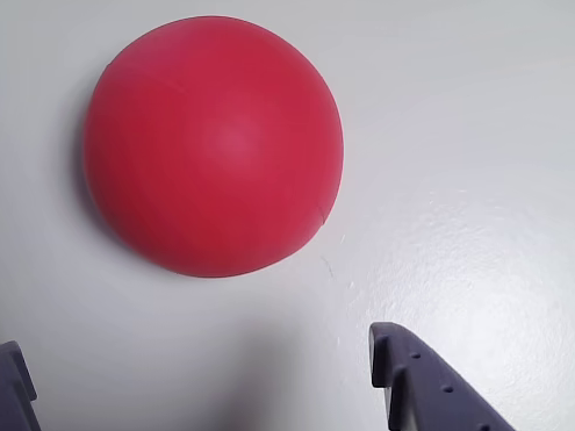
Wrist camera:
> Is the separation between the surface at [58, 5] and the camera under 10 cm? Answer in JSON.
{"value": false}
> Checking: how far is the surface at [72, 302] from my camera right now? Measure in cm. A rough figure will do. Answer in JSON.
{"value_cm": 18}
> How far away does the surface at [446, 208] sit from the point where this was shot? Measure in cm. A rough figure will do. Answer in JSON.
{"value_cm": 19}
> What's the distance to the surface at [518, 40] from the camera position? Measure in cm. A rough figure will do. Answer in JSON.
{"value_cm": 20}
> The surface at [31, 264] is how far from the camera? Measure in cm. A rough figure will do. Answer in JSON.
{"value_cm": 19}
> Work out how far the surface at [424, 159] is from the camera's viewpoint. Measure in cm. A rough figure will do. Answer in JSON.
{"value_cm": 19}
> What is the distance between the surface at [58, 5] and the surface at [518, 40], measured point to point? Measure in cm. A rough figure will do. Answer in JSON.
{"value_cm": 17}
